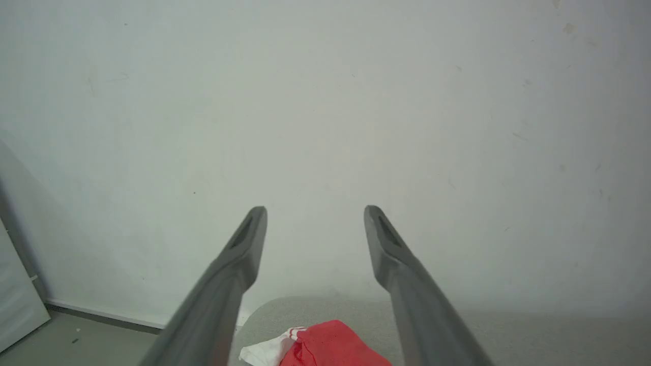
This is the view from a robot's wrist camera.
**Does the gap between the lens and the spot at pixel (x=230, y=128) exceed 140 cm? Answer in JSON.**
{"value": false}

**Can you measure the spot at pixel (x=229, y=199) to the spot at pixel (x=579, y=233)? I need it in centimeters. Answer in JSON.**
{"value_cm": 77.6}

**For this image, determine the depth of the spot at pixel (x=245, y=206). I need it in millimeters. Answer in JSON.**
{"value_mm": 646}

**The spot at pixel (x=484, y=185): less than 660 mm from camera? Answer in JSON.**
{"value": true}

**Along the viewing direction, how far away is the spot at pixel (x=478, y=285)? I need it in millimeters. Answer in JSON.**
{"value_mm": 562}

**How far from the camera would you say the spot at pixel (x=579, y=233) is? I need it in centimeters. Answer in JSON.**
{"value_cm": 47.5}

